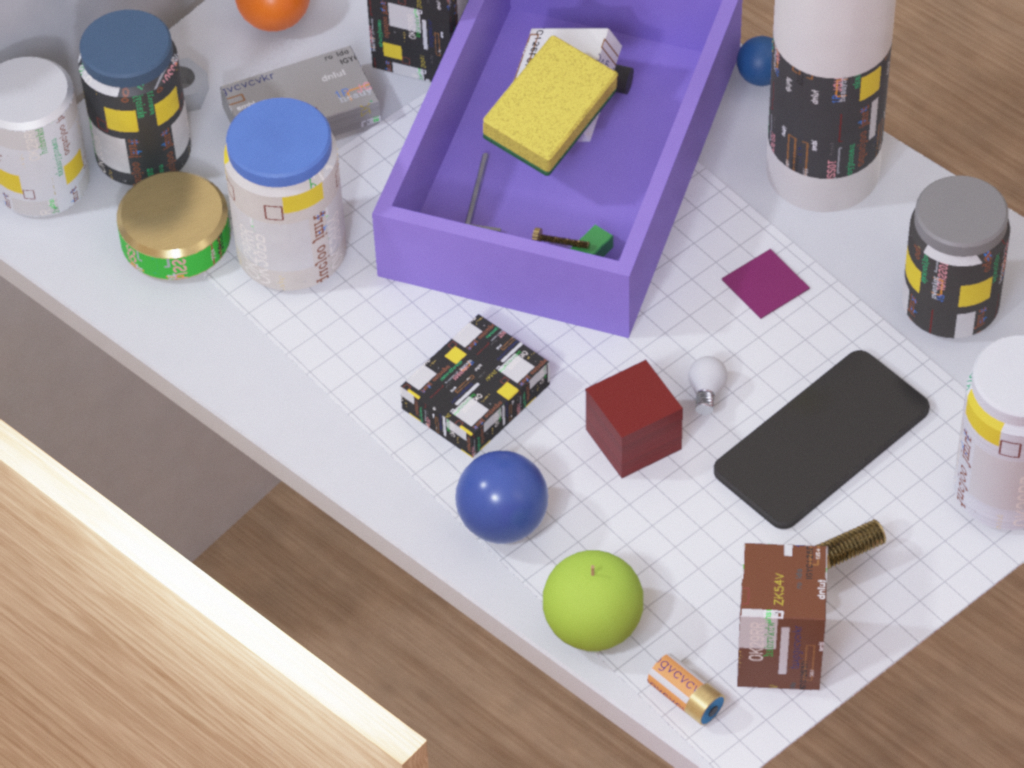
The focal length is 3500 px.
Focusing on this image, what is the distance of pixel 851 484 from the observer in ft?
8.328

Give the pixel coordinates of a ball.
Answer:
[501,497]

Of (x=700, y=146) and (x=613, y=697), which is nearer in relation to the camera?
(x=613, y=697)

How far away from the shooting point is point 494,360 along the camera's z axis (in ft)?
8.449

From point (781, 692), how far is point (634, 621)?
0.374 feet

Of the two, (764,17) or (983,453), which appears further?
(764,17)

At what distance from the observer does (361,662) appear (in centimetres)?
331.3

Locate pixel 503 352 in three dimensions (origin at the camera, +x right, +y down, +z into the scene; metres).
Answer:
(-0.006, -0.023, 2.580)

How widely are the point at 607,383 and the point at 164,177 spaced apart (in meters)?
0.398

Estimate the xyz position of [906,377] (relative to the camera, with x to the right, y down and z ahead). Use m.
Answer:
(0.292, -0.005, 2.595)

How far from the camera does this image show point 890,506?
252.6cm

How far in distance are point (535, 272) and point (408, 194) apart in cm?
12.5

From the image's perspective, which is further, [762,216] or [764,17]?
[764,17]

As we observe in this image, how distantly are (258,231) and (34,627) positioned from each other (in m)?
0.486

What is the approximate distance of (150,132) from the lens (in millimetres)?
2670

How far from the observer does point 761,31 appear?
3.777m

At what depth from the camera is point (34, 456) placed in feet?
6.734

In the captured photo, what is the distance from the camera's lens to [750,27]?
3781mm
